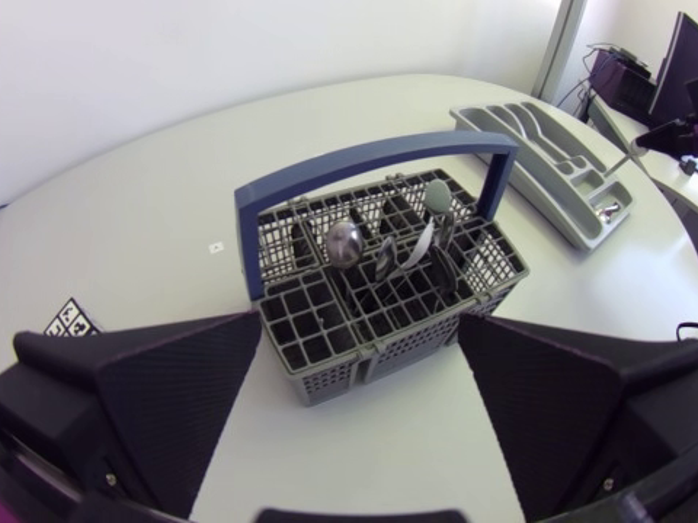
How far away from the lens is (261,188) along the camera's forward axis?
6.58 inches

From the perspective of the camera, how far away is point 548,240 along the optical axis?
0.441 m

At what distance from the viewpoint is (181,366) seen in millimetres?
64

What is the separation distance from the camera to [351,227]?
9.10 inches

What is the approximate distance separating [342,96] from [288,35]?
187mm

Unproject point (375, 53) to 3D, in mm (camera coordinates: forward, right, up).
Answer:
(711, 65, 525)

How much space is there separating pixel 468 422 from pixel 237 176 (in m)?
0.459

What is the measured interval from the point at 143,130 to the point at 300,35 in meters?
0.396

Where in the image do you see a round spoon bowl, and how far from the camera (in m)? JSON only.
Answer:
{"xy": [343, 238], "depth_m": 0.230}

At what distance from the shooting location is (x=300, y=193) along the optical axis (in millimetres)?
172

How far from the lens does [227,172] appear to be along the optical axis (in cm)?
48.9

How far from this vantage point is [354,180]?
0.490 meters

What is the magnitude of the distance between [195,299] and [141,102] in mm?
463

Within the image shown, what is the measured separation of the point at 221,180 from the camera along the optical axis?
47.7cm

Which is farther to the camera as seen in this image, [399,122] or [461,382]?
[399,122]

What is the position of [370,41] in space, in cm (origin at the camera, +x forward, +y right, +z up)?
(67.7, 4.8, 53.8)

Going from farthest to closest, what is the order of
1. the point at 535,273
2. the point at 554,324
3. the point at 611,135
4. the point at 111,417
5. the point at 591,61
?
the point at 591,61, the point at 611,135, the point at 535,273, the point at 554,324, the point at 111,417

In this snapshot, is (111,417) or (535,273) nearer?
(111,417)
